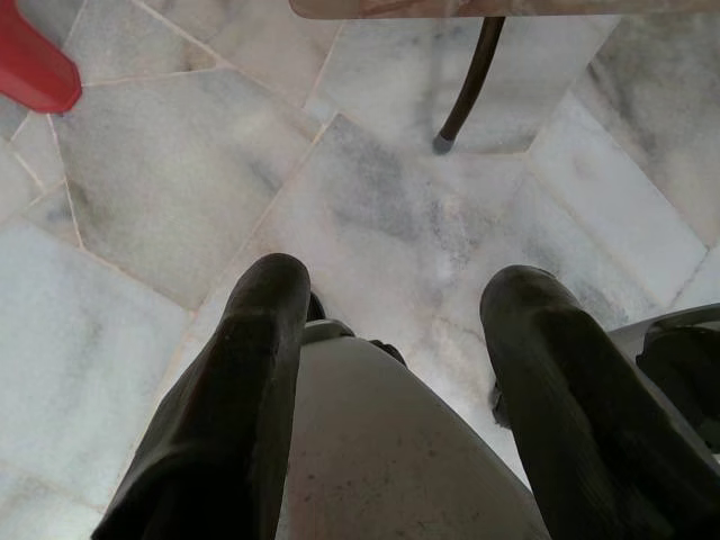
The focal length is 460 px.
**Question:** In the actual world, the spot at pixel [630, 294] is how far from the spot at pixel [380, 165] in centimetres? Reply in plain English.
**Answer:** Close to 42.0 centimetres.

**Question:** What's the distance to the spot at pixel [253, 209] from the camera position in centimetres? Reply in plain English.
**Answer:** Maybe 62.4 centimetres.

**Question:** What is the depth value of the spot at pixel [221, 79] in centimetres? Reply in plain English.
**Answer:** It's roughly 62.3 centimetres from the lens.

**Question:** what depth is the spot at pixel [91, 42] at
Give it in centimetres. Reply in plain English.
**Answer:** Roughly 61.0 centimetres from the viewpoint.

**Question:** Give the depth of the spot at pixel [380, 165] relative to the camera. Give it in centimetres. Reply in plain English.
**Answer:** About 64.3 centimetres.

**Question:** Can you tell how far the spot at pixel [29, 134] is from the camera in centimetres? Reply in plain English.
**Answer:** 59.8 centimetres, roughly.

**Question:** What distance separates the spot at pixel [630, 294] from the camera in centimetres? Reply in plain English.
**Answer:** Estimated at 68.3 centimetres.

